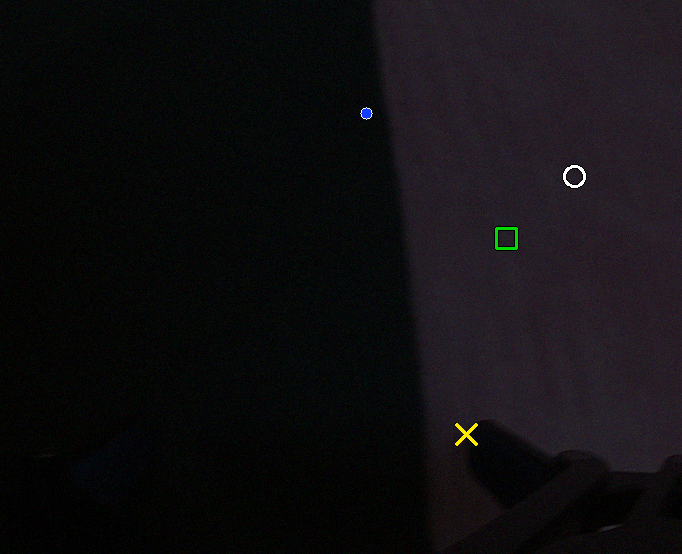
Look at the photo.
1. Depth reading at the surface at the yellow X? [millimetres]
165
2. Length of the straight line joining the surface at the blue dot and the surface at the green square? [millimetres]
77
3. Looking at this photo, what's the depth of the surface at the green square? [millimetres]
197
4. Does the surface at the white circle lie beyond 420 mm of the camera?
No
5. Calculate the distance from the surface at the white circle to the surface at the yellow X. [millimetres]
136
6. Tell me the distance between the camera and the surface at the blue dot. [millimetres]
199
